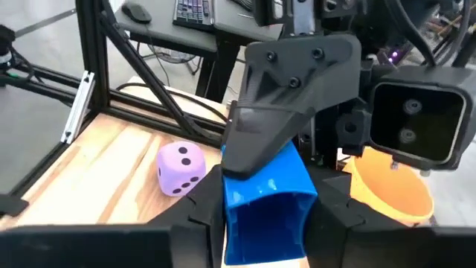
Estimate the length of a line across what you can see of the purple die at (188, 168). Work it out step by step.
Physical span ≈ 8.8 cm
Opposite edges: (158, 168), (205, 168)
Span in the image = 205 − 158 = 47 px
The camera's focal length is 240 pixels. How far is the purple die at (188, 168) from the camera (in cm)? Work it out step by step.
Distance = focal length × physical span / span in the image = 240 × 8.8 / 47 = 44.9 cm
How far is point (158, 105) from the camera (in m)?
0.619
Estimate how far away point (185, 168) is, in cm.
43.8
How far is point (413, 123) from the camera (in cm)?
13.5
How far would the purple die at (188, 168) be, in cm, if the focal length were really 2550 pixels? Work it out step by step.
Distance = focal length × physical span / span in the image = 2550 × 8.8 / 47 = 477.4 cm
